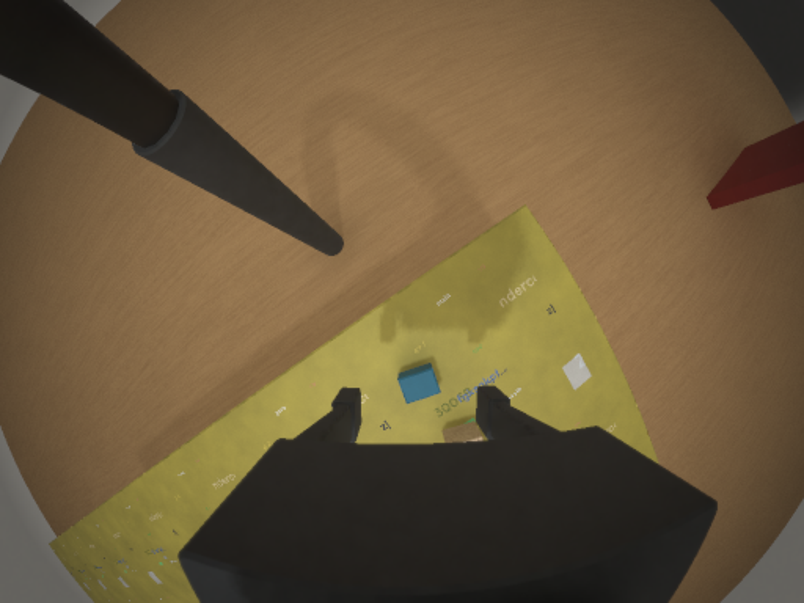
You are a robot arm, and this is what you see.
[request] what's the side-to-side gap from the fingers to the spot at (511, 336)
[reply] 85 mm to the right or so.
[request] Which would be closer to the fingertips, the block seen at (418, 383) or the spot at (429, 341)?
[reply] The block seen at (418, 383) — that one's closer.
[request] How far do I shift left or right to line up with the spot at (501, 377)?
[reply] Approximately 78 mm to the right.
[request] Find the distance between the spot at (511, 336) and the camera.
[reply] Its depth is about 261 mm.
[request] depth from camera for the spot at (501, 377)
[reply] The spot at (501, 377) sits about 262 mm away.
